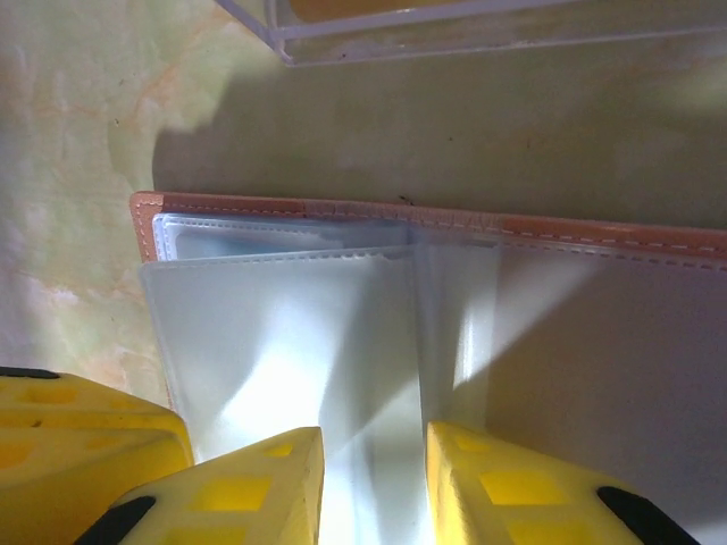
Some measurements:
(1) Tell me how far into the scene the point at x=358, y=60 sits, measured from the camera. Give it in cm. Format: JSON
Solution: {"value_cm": 8.5}
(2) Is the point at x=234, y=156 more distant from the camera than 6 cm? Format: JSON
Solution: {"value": true}
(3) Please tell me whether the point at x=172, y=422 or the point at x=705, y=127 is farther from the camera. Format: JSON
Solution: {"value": "point at x=172, y=422"}
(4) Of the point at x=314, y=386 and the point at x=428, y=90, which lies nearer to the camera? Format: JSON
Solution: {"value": "point at x=428, y=90"}
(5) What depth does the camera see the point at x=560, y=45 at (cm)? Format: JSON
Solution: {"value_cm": 6.8}
